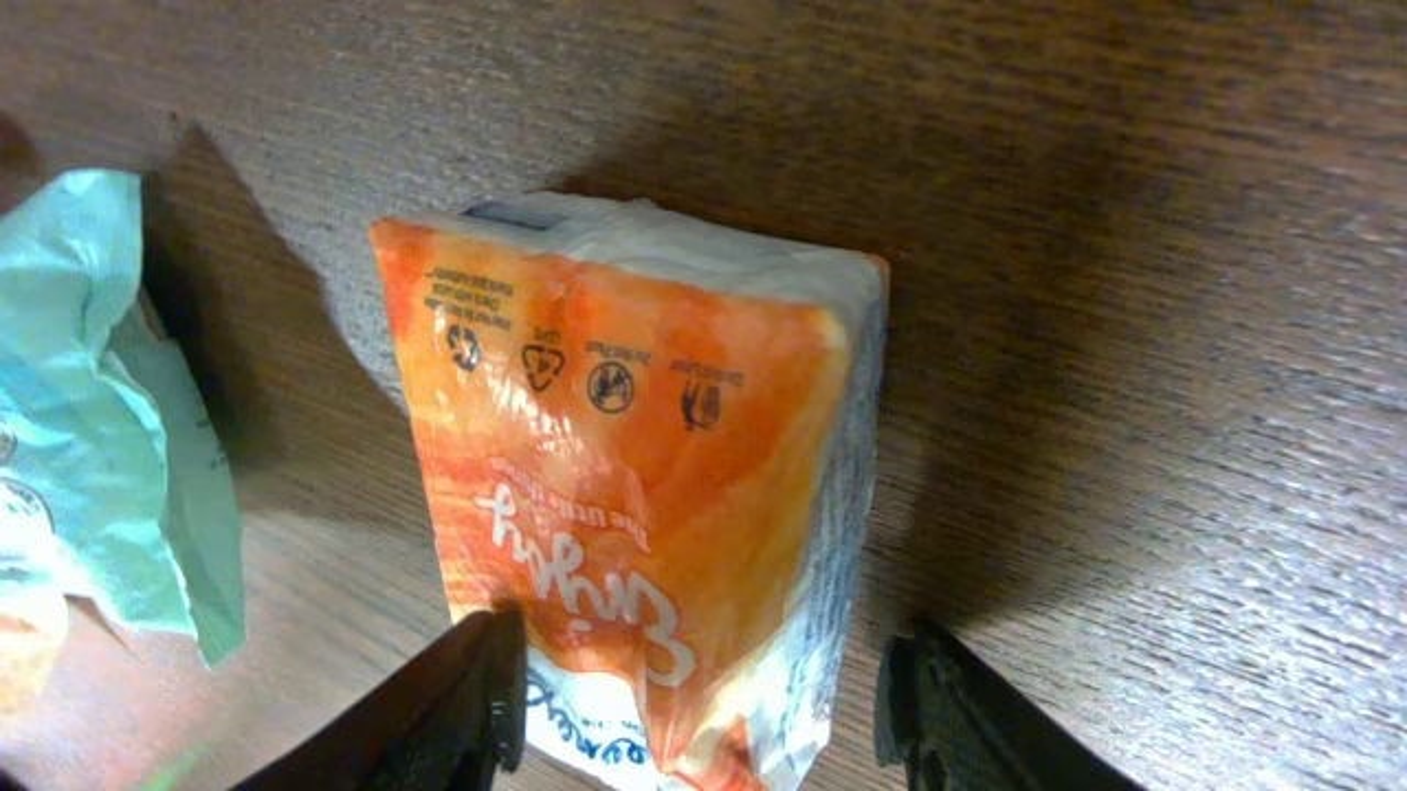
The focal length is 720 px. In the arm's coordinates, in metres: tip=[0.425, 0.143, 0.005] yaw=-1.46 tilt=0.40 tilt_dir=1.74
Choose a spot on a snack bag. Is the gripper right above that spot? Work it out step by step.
Snack bag: pixel (643, 348)
Where the gripper would land: (695, 655)
Offset right in the image ≈ -0.001 m
Offset up in the image ≈ 0.048 m
Image right, in the arm's axes = (cos(yaw), sin(yaw)) = (cos(-1.46), sin(-1.46)) = (0.111, -0.994)
Image up, in the arm's axes = (-sin(yaw), cos(yaw)) = (0.994, 0.111)
Move = offset right × image right + offset up × image up = -0.001 × (0.111, -0.994) + 0.048 × (0.994, 0.111) = (0.048, 0.006) m
Goal = tip + move = (0.425, 0.143) + (0.048, 0.006) = (0.473, 0.149) m
Distance to move = √(0.048² + 0.006²) = 0.048 m
Lined up (within 0.02 m)? 0.048 ≥ 0.02, so no
